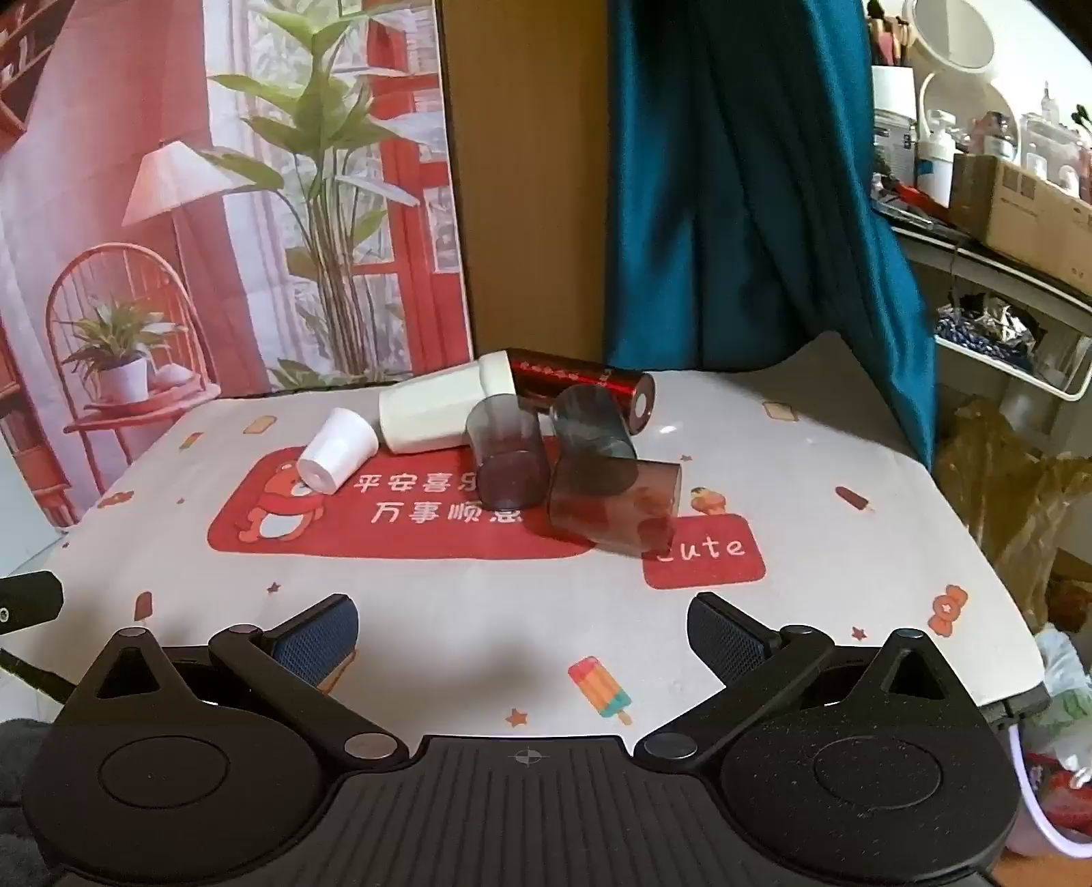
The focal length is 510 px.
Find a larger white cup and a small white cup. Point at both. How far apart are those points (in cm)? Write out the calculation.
Larger white cup: at (437, 409), depth ≈ 47.4 cm
Small white cup: at (337, 449), depth ≈ 44.7 cm
Offset in the image plane ≈ 9.8 cm
Depth offset = 47.4 - 44.7 = 2.7 cm
Straight-line distance = √(offset in the image plane² + depth offset²) = √(9.8² + 2.7²) = 10.2 cm
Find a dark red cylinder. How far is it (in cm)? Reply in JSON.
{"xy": [547, 371], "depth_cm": 53.6}
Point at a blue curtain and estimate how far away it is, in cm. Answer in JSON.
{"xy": [751, 191], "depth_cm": 44.1}
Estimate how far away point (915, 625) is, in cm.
28.5
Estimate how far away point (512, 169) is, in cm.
61.6
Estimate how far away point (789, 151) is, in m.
0.375
